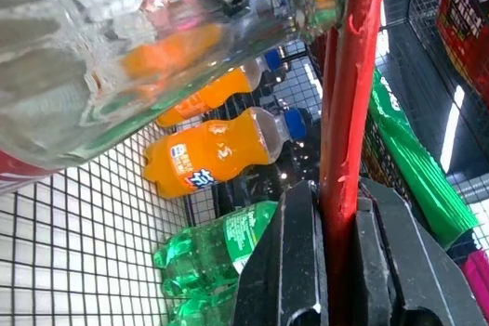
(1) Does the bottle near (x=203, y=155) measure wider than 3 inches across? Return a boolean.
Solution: false
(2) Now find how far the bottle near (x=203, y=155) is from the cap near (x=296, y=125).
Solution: Close to 3.7 inches.
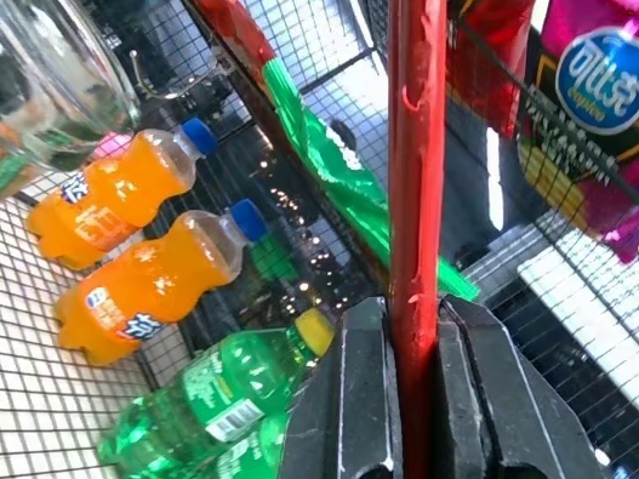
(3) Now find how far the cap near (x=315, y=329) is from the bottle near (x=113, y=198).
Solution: Close to 7.8 inches.
